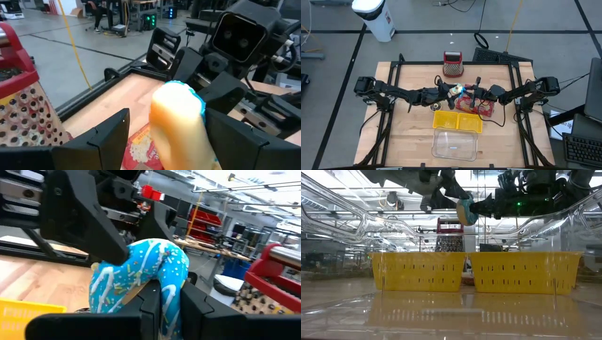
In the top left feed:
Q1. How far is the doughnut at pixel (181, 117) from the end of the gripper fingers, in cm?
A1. 1.4 cm

